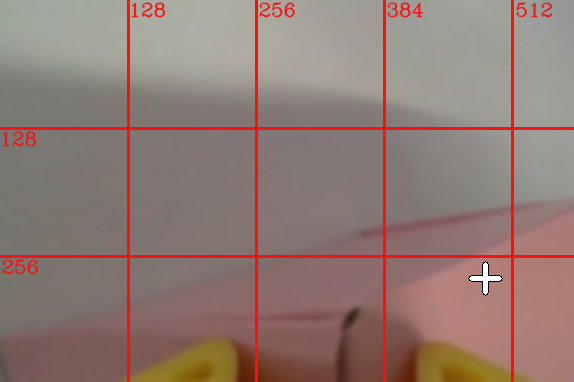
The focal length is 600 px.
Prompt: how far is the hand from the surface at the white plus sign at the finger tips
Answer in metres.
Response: 0.046 m

